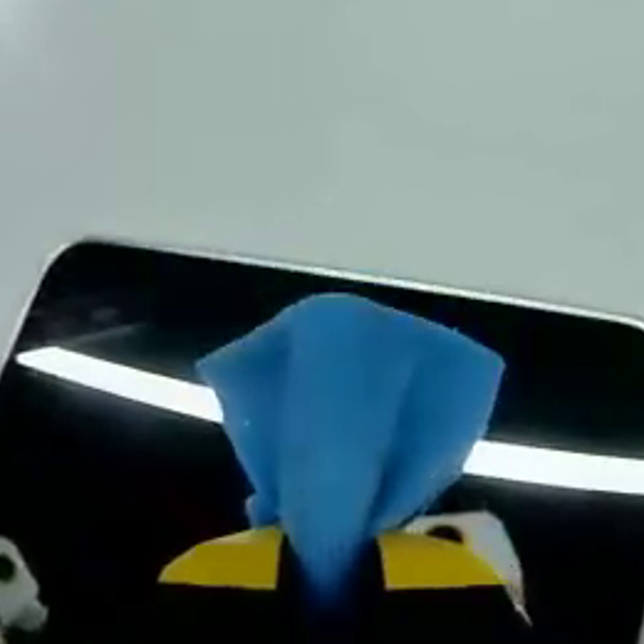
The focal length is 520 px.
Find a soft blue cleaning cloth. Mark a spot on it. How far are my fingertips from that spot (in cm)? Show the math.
Where the fingertips would meet: pixel (348, 512), depth ≈ 12.8 cm
Soft blue cleaning cloth: pixel (355, 400), depth ≈ 10.8 cm
Ahead = object depth - fingertip depth = 10.8 - 12.8 = -2.0 cm
Right of the fingertips ≈ -0.1 cm
Down from the fingertips ≈ -3.4 cm
Straight-line distance = sqrt(ahead^2 + right^2 + down^2) = sqrt((-2.0)^2 + (-0.1)^2 + (-3.4)^2) = 3.9 cm
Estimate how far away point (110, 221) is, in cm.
20.9
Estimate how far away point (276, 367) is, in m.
0.116
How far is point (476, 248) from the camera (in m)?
0.162
